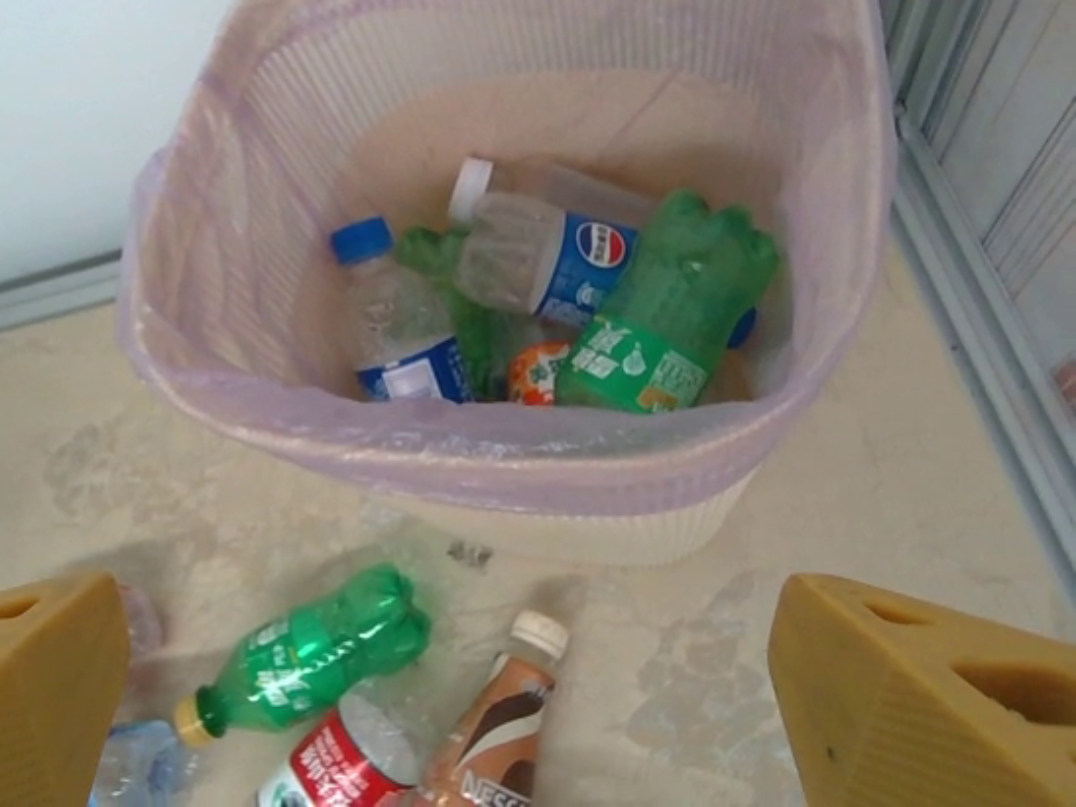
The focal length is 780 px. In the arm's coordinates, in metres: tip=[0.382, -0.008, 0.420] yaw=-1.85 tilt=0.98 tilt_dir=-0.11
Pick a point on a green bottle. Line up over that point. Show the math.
Green bottle: pixel (703, 266)
Spot straight below the gripper: (628, 718)
Error right in the image ≈ 0.060 m
Error up in the image ≈ 0.170 m
Image right, in the arm's axes = (cos(yaw), sin(yaw)) = (cos(-1.85), sin(-1.85)) = (-0.276, -0.961)
Image up, in the arm's axes = (-sin(yaw), cos(yaw)) = (0.961, -0.276)
Move = error right × image right + error up × image up = 0.060 × (-0.276, -0.961) + 0.170 × (0.961, -0.276) = (0.147, -0.105) m
Goal = tip + move = (0.382, -0.008) + (0.147, -0.105) = (0.529, -0.113) m
Distance to move = √(0.147² + (-0.105)²) = 0.181 m
Lined up already (within 0.02 m)? 0.181 ≥ 0.02, so no
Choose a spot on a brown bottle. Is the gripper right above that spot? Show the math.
Brown bottle: pixel (482, 762)
Spot straight below the gripper: (628, 718)
Error right in the image ≈ -0.074 m
Error up in the image ≈ -0.021 m
Image right, in the arm's axes = (cos(yaw), sin(yaw)) = (cos(-1.85), sin(-1.85)) = (-0.276, -0.961)
Image up, in the arm's axes = (-sin(yaw), cos(yaw)) = (0.961, -0.276)
Move = error right × image right + error up × image up = -0.074 × (-0.276, -0.961) + (-0.021) × (0.961, -0.276) = (0.000, 0.077) m
Goal = tip + move = (0.382, -0.008) + (0.000, 0.077) = (0.382, 0.069) m
Distance to move = √(0.000² + 0.077²) = 0.077 m
Lined up (within 0.02 m)? 0.077 ≥ 0.02, so no
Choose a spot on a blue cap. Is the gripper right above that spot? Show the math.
Blue cap: pixel (360, 241)
Spot straight below the gripper: (628, 718)
Error right in the image ≈ -0.101 m
Error up in the image ≈ 0.214 m
Image right, in the arm's axes = (cos(yaw), sin(yaw)) = (cos(-1.85), sin(-1.85)) = (-0.276, -0.961)
Image up, in the arm's axes = (-sin(yaw), cos(yaw)) = (0.961, -0.276)
Move = error right × image right + error up × image up = -0.101 × (-0.276, -0.961) + 0.214 × (0.961, -0.276) = (0.234, 0.038) m
Goal = tip + move = (0.382, -0.008) + (0.234, 0.038) = (0.616, 0.030) m
Distance to move = √(0.234² + 0.038²) = 0.237 m
Lined up (within 0.02 m)? 0.237 ≥ 0.02, so no
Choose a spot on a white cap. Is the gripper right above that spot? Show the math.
White cap: pixel (475, 172)
Spot straight below the gripper: (628, 718)
Error right in the image ≈ -0.049 m
Error up in the image ≈ 0.279 m
Image right, in the arm's axes = (cos(yaw), sin(yaw)) = (cos(-1.85), sin(-1.85)) = (-0.276, -0.961)
Image up, in the arm's axes = (-sin(yaw), cos(yaw)) = (0.961, -0.276)
Move = error right × image right + error up × image up = -0.049 × (-0.276, -0.961) + 0.279 × (0.961, -0.276) = (0.282, -0.030) m
Goal = tip + move = (0.382, -0.008) + (0.282, -0.030) = (0.664, -0.038) m
Distance to move = √(0.282² + (-0.030)²) = 0.284 m
Lined up (within 0.02 m)? 0.284 ≥ 0.02, so no
